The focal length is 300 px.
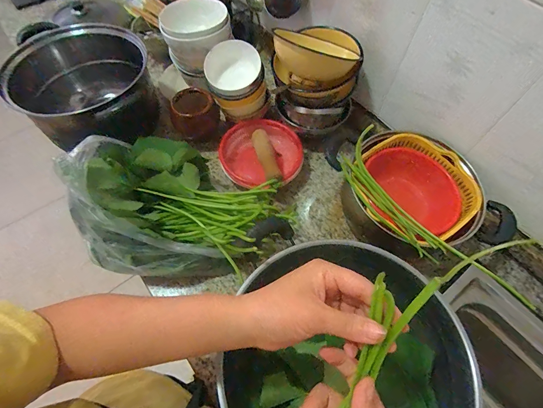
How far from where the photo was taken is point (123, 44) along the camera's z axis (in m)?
0.730

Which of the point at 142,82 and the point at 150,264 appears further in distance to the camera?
the point at 142,82

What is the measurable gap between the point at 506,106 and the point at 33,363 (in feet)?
2.187

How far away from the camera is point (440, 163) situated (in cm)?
56.9

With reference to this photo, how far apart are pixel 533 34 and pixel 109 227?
2.185ft

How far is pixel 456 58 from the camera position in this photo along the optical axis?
19.45 inches

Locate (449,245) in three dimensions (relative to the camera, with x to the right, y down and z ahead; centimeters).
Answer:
(27.8, 6.6, 46.7)

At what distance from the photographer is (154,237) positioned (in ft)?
1.600

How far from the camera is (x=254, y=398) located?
423 millimetres

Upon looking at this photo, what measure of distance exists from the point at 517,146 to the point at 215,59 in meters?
0.573

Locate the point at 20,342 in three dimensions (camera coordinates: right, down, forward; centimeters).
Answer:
(-20.3, 11.2, 24.1)

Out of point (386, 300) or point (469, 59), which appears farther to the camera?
point (469, 59)

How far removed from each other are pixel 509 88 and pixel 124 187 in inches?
25.54

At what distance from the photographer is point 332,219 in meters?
0.623

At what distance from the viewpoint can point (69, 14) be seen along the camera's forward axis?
898 mm

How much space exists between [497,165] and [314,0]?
19.25 inches

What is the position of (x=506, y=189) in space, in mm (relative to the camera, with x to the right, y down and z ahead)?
(422, -25, 534)

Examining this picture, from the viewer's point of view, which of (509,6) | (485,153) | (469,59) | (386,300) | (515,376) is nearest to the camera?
(386,300)

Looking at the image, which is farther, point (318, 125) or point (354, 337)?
point (318, 125)

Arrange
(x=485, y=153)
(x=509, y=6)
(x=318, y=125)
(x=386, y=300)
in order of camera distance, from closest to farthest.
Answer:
(x=386, y=300)
(x=509, y=6)
(x=485, y=153)
(x=318, y=125)

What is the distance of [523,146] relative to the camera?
47.8 cm

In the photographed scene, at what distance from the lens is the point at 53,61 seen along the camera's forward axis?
682 millimetres

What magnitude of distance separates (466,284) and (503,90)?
336mm
